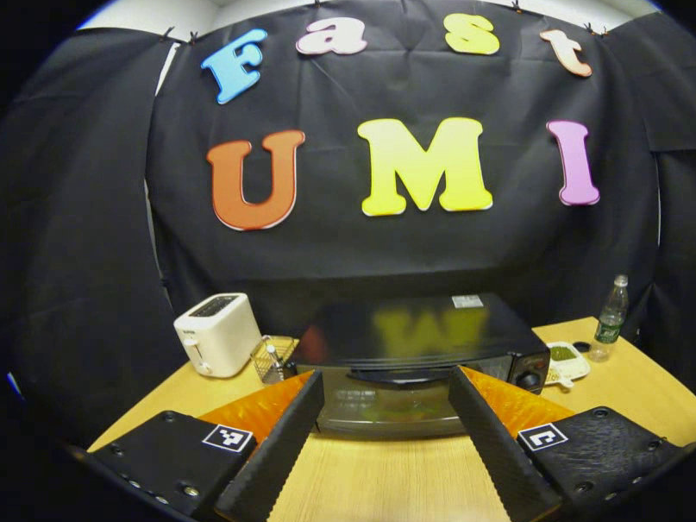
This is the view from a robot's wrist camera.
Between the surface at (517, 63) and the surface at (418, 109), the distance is 15 in.
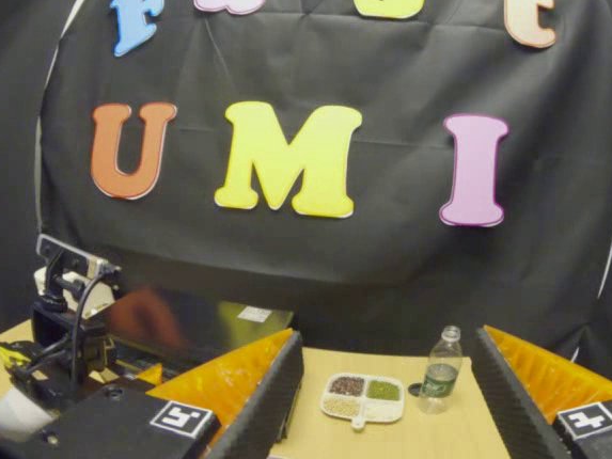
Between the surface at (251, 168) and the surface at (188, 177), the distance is 7 in.
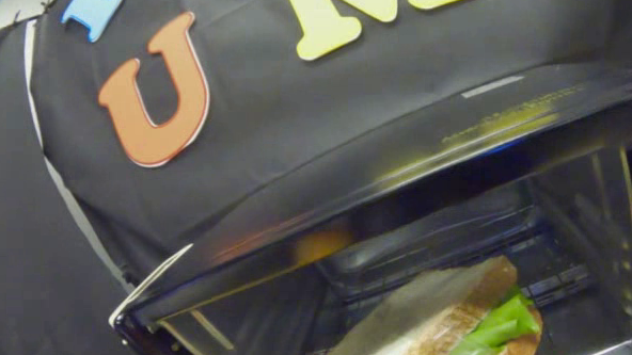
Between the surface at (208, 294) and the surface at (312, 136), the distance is 17 in.
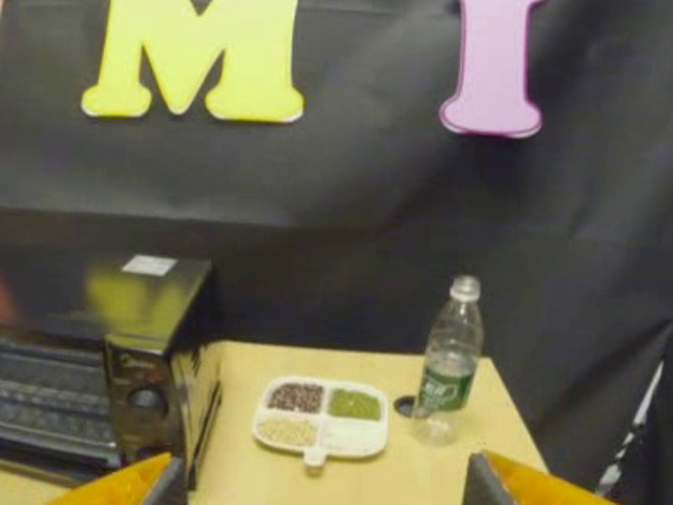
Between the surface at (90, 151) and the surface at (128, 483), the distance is 31 in.
